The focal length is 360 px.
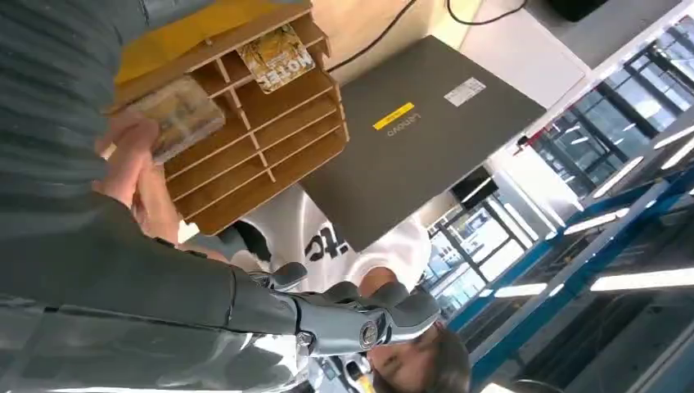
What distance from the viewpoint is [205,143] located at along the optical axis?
0.33m

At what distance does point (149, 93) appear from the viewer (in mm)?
268

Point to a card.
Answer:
(177, 115)

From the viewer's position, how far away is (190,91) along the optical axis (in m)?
0.27
